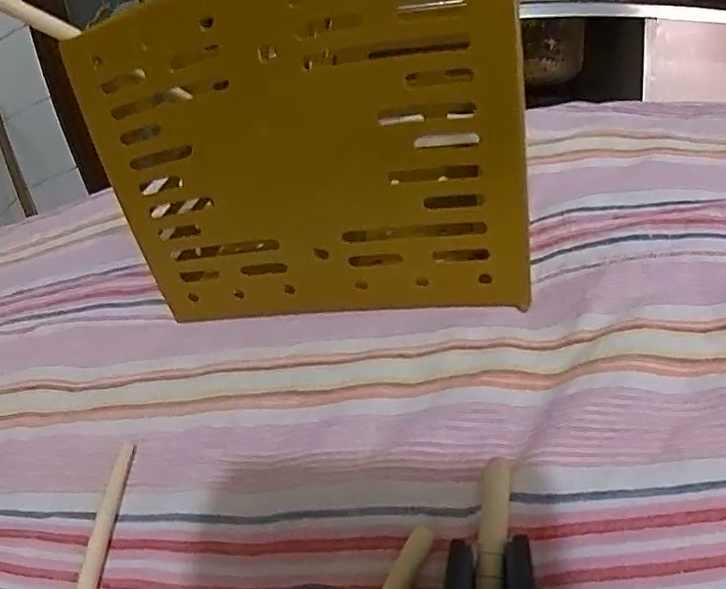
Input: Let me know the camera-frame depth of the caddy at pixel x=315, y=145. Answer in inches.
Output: Depth: 7.1 in.
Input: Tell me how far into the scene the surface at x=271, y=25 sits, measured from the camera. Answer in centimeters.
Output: That's 15.8 cm.
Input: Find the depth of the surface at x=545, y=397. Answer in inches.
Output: Somewhere near 6.2 in.
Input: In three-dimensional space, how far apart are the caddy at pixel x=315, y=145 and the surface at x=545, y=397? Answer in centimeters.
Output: Around 10.5 cm, point to point.
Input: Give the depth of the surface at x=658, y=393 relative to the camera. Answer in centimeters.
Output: That's 14.7 cm.
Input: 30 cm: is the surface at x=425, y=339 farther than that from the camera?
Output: no
